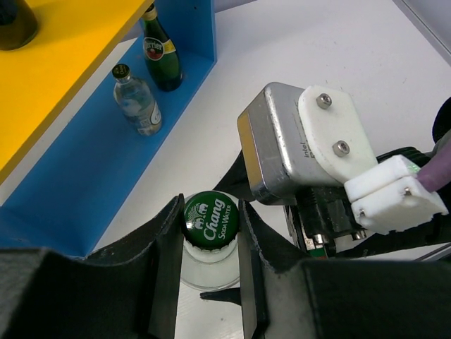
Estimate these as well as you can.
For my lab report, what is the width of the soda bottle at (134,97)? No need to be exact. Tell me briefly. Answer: Width-wise, the soda bottle at (134,97) comes in at 0.06 metres.
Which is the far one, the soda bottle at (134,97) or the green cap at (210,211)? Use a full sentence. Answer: Given the soda bottle at (134,97) and the green cap at (210,211), the farther one from the lens is the soda bottle.
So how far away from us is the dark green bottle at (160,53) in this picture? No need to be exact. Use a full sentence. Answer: The dark green bottle at (160,53) has a depth from the camera of 0.51 metres.
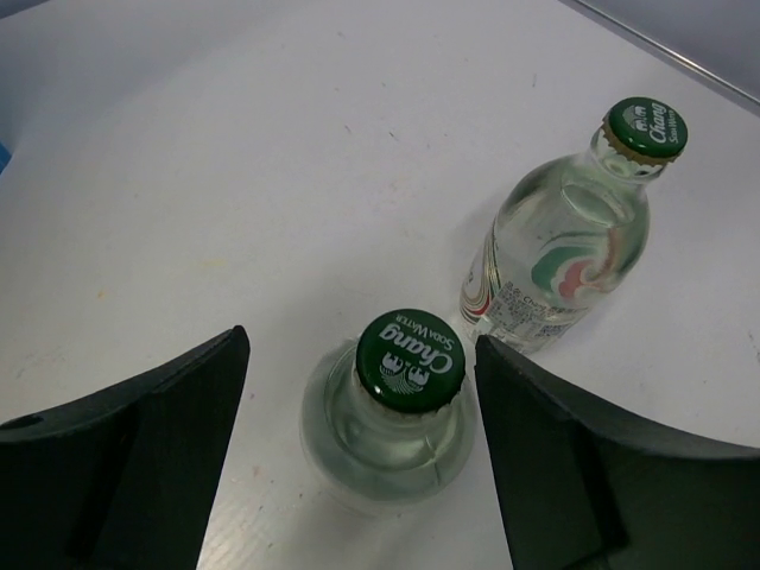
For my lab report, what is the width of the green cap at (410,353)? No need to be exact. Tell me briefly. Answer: Width-wise, the green cap at (410,353) comes in at 0.03 metres.
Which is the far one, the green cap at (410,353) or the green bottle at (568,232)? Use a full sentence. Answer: Given the green cap at (410,353) and the green bottle at (568,232), the farther one from the lens is the green bottle.
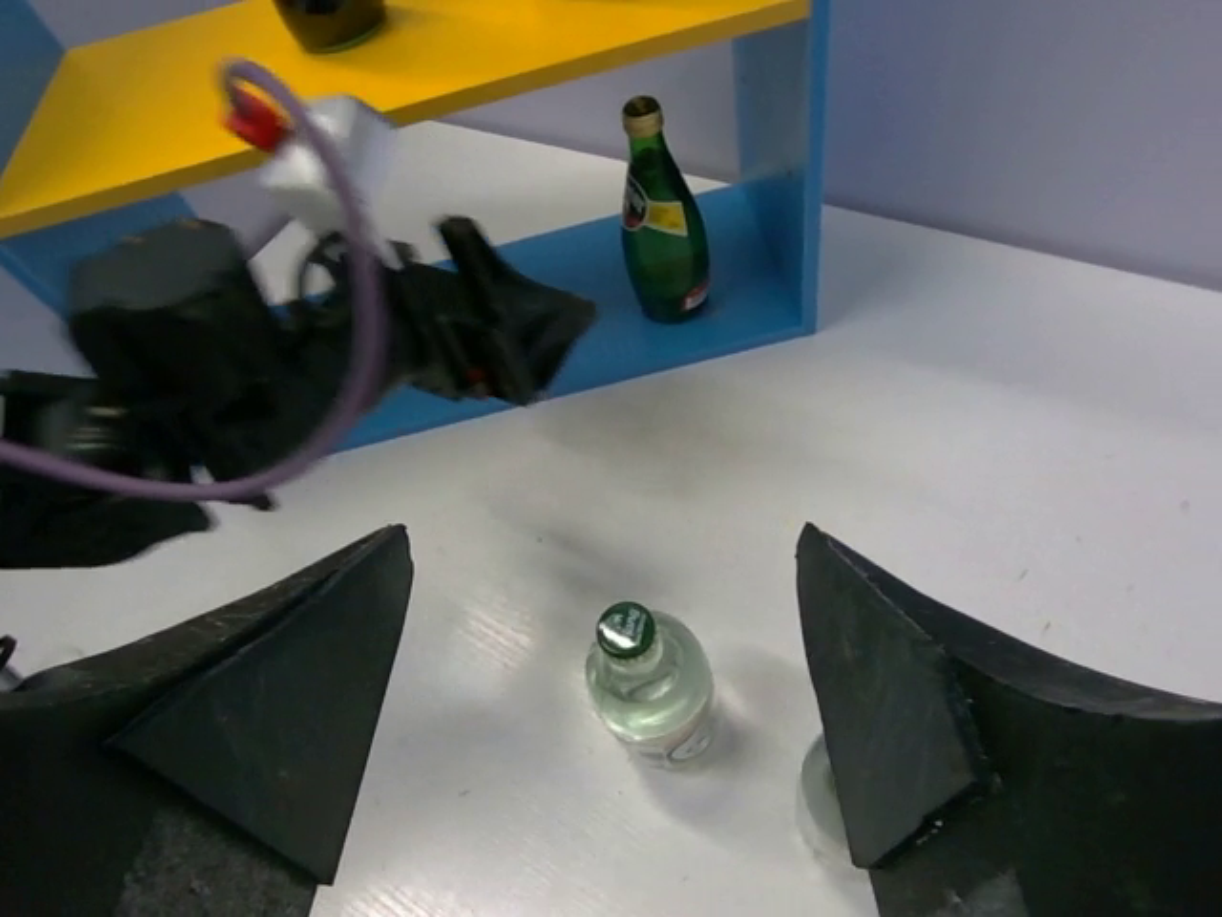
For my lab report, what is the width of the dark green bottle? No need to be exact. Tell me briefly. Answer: Width-wise, the dark green bottle comes in at 0.05 metres.
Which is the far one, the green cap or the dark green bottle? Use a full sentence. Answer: Given the green cap and the dark green bottle, the farther one from the lens is the dark green bottle.
